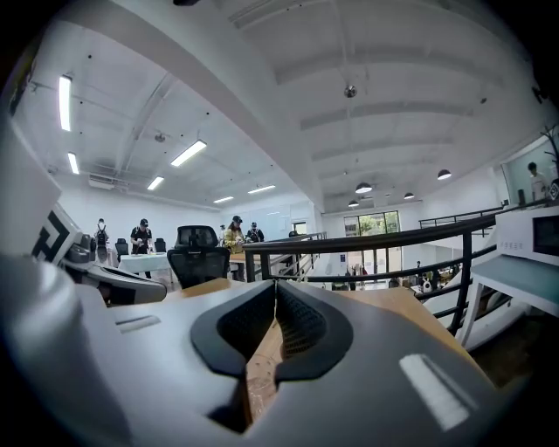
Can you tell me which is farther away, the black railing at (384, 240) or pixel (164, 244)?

pixel (164, 244)

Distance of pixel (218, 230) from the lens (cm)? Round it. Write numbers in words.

seven hundred twenty-two centimetres

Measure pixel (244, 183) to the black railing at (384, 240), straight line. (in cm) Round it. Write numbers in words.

six hundred nineteen centimetres

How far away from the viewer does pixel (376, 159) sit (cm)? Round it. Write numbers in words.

three hundred ninety-seven centimetres

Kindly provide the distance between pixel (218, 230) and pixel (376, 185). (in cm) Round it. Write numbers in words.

eight hundred seventy-five centimetres

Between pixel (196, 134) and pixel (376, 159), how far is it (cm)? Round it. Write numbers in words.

five hundred eighty-two centimetres

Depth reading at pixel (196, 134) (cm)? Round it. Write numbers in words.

two hundred seventy-three centimetres

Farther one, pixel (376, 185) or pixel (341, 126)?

pixel (376, 185)

